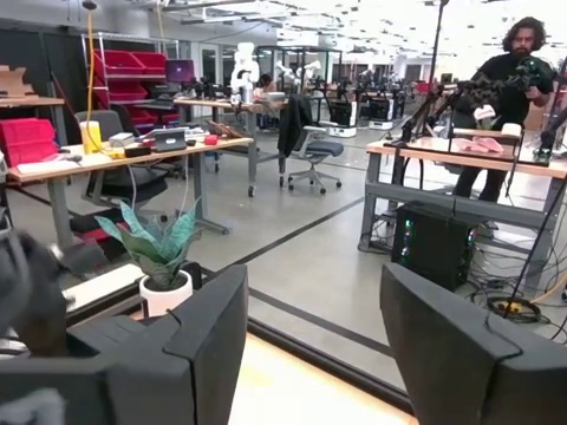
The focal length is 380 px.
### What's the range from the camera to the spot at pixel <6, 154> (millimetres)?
The spot at pixel <6, 154> sits about 1974 mm away.

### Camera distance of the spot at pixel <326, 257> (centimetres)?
About 286.8 cm.

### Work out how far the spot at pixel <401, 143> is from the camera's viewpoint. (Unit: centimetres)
Its depth is about 285.0 cm.

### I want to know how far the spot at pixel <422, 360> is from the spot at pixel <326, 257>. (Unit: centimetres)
Estimated: 282.0 cm.

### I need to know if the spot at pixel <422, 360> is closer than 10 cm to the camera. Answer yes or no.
yes

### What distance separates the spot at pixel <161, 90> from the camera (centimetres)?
Roughly 493.8 cm.

